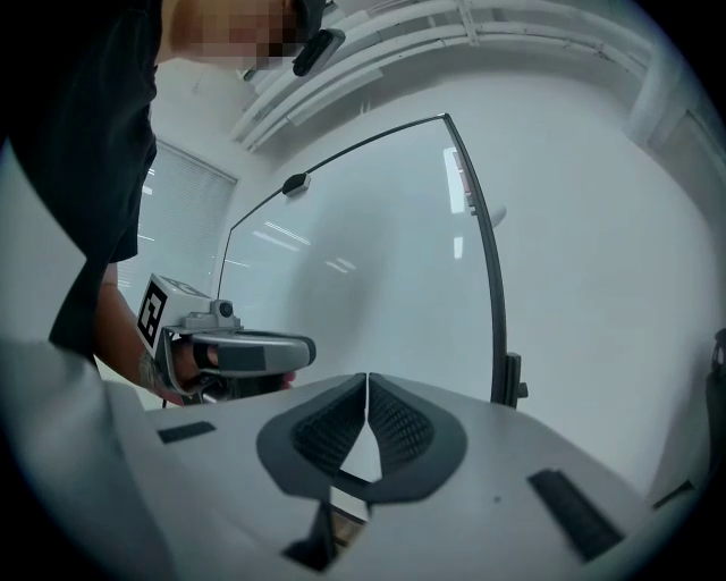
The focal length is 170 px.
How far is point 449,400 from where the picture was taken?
0.07 meters

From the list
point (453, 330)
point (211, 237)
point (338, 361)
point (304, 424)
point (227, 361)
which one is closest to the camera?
point (304, 424)

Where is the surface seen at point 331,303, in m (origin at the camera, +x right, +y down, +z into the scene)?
(-0.073, 0.033, 0.379)

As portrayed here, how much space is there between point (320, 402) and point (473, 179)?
396mm

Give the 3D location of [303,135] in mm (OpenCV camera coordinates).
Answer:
(-613, -1543, 1330)

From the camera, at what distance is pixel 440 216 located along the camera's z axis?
0.29m

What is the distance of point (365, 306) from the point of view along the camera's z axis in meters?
0.34

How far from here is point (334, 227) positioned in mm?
418

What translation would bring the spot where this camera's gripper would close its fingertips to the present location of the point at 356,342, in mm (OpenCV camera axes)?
(-8, 53, 225)

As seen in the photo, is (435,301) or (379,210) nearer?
(435,301)

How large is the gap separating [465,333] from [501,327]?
5.6 centimetres

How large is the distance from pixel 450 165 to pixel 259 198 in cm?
169.1

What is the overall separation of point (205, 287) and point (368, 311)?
1.40 meters

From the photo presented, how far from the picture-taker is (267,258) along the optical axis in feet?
1.85

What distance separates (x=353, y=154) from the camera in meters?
0.44

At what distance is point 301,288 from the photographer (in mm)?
439

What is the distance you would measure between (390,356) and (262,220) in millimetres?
734

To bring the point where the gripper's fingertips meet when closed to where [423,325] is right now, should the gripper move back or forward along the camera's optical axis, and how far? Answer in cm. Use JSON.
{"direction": "forward", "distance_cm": 17.0}

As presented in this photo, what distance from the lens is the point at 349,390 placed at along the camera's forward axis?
8.5 centimetres

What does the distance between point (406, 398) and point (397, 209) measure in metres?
0.35

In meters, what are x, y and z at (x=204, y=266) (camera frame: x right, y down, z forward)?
(-1.216, -0.175, 1.024)

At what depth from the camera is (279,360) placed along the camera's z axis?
123 millimetres

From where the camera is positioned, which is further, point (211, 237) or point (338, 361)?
point (211, 237)

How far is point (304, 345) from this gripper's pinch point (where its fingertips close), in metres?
0.05

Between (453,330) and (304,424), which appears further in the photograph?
(453,330)

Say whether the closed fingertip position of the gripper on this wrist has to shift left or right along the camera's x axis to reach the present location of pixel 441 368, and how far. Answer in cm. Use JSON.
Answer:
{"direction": "right", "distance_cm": 13.2}

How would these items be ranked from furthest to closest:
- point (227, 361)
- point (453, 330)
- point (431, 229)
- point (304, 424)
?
point (431, 229)
point (453, 330)
point (227, 361)
point (304, 424)
